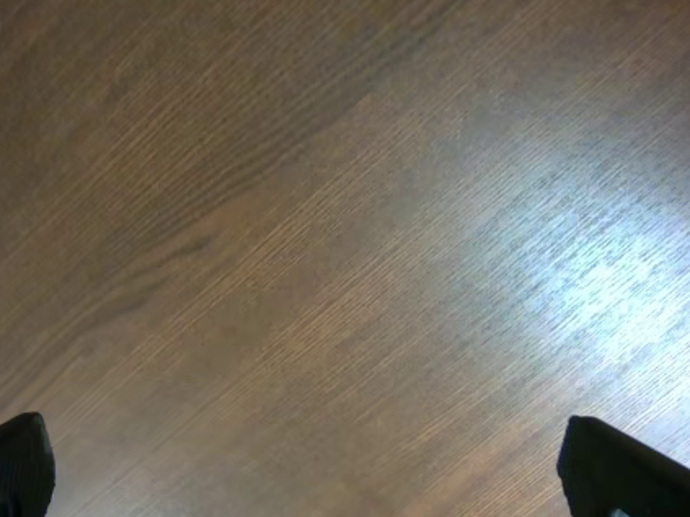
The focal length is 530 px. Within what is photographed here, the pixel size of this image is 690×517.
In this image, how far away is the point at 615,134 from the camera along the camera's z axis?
0.993 ft

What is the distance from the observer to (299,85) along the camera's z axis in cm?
27.4

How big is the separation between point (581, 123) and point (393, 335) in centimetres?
15.9

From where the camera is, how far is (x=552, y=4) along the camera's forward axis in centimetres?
27.8

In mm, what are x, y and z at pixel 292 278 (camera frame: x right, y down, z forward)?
(-31, 11, 304)

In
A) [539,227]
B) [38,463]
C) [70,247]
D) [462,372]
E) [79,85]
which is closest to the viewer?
[38,463]

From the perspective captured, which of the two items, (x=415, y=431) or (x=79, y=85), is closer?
(x=79, y=85)

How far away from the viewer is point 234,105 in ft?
0.895

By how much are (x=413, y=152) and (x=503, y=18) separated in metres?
0.082

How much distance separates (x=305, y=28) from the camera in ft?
0.874

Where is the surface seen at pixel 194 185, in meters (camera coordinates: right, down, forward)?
(-0.082, -0.040, 0.282)

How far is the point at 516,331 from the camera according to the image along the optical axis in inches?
13.05

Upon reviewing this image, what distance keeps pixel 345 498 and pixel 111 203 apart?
0.781ft

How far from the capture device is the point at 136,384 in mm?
311

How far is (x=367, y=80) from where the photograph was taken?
0.912ft

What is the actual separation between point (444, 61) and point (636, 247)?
16.1 cm

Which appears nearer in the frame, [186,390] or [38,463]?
[38,463]

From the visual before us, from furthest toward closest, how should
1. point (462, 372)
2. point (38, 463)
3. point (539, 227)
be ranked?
point (462, 372) → point (539, 227) → point (38, 463)

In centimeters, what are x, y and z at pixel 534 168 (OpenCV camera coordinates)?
(10.6, -5.1, 30.3)

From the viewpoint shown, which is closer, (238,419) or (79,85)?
(79,85)

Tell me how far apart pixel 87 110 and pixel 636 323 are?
0.344m

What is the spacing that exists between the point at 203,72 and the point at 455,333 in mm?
208

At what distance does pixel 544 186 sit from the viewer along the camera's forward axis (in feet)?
1.006
